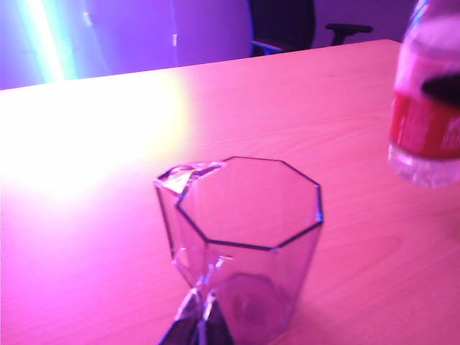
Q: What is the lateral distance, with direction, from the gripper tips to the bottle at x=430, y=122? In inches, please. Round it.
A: 6 right
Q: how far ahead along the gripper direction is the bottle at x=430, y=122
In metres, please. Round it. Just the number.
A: 0.17
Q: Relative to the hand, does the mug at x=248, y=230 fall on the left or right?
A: right
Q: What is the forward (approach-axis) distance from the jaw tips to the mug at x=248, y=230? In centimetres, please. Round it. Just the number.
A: 12
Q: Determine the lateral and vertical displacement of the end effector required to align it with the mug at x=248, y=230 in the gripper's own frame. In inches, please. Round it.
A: 1 right / 3 down
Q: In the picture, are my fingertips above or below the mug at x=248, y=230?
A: below
